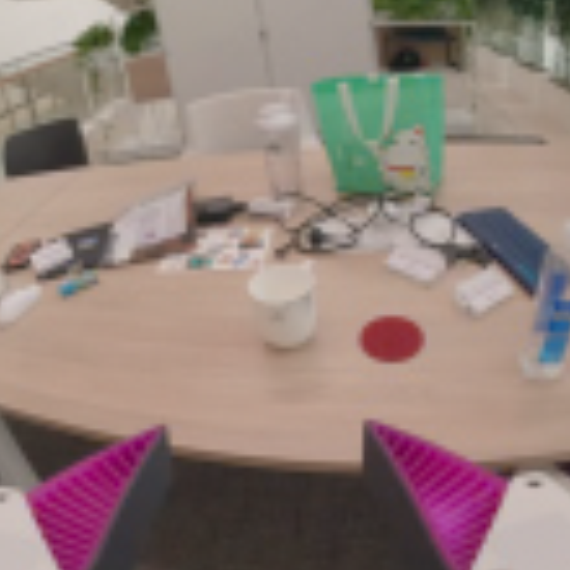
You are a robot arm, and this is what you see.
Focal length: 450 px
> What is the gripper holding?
The gripper isn't holding anything.
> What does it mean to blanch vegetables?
Boil briefly, then chill in ice water
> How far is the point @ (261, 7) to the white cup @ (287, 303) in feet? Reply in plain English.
The segment joining the point @ (261, 7) and the white cup @ (287, 303) has a length of 9.6 ft.
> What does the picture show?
A gripper with pink-lined fingers faces a wooden table holding a cup, a red disc, a bag, cables and other clutter.
